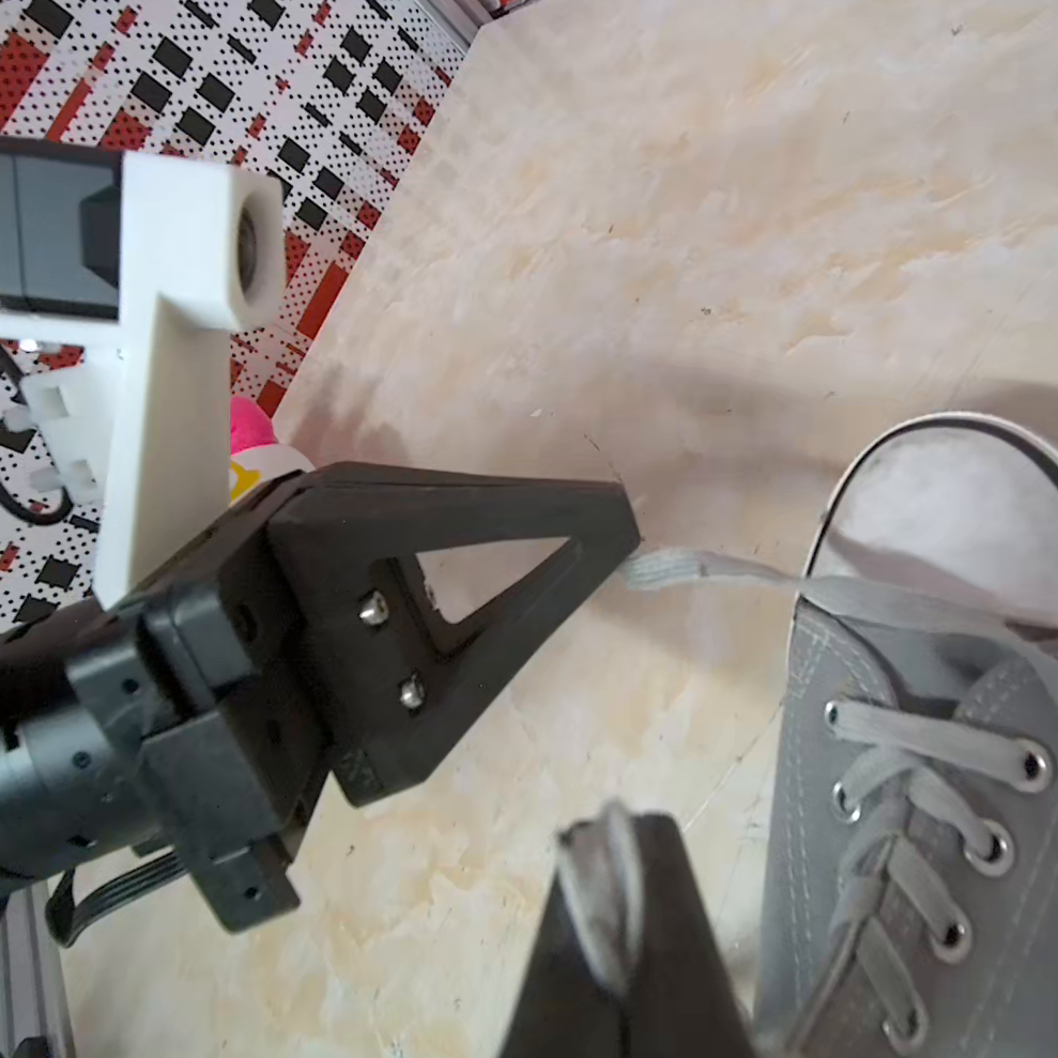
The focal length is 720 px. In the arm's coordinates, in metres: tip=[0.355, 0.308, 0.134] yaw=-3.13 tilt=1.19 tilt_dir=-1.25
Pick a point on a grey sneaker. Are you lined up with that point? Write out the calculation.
Grey sneaker: pixel (996, 871)
Where the gripper would land, going straight down: (833, 926)
Gap right in the picture ~ 0.030 m
Gap up in the picture ~ 0.008 m
Picture right, in the arm's axes = (cos(yaw), sin(yaw)) = (cos(-3.13), sin(-3.13)) = (-1.000, -0.012)
Picture up, in the arm's axes = (-sin(yaw), cos(yaw)) = (0.012, -1.000)
Move = gap right * picture right + gap up * picture up = 0.030 * (-1.000, -0.012) + 0.008 * (0.012, -1.000) = (-0.030, -0.008) m
Goal = tip + move = (0.355, 0.308) + (-0.030, -0.008) = (0.325, 0.300) m
Distance to move = sqrt((-0.030)**2 + (-0.008)**2) = 0.031 m
Lined up (within 0.02 m)? 0.031 >= 0.02, so no
